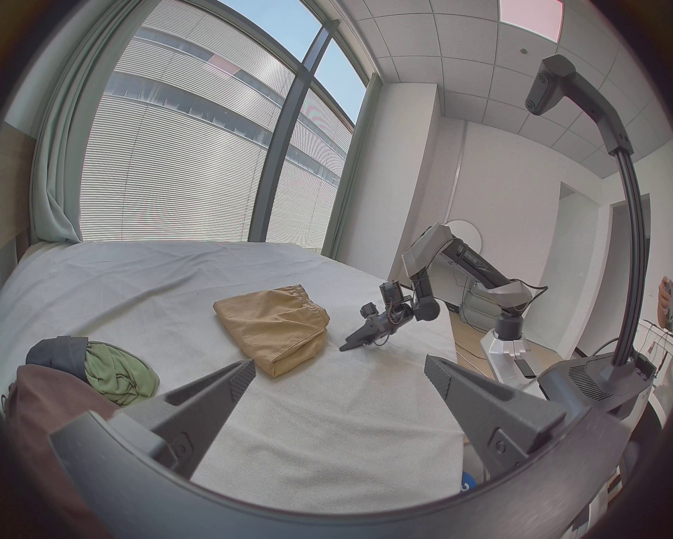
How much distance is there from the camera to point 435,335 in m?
0.63

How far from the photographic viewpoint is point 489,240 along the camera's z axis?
7.032 ft

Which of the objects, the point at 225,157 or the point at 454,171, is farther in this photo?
the point at 454,171

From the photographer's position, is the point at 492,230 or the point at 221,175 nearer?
the point at 221,175

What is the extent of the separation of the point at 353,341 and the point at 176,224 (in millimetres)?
1255

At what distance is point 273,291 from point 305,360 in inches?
8.59

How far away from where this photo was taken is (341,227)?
2.27 m

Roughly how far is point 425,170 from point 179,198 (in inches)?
103.67

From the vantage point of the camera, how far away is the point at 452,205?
231.9 cm

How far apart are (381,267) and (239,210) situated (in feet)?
5.43

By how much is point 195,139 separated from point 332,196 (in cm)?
164.1

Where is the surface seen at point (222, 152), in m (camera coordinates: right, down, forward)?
(-0.798, -0.820, 1.000)

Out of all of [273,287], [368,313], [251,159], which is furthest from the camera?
[251,159]

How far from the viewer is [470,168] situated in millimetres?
2110

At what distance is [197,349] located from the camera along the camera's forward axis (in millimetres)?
285

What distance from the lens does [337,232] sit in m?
2.26

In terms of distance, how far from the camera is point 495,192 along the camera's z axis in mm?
2002

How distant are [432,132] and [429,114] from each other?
261 mm

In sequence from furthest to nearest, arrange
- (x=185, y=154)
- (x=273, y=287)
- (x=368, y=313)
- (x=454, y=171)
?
(x=454, y=171) → (x=185, y=154) → (x=273, y=287) → (x=368, y=313)

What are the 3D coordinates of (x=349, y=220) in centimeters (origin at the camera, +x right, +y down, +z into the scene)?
(17.0, -62.0, 226.4)

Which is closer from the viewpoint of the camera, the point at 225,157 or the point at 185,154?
the point at 185,154

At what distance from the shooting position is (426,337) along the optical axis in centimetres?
60.1

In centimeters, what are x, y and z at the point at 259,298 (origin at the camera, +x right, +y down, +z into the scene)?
(-20.6, 7.8, 46.5)
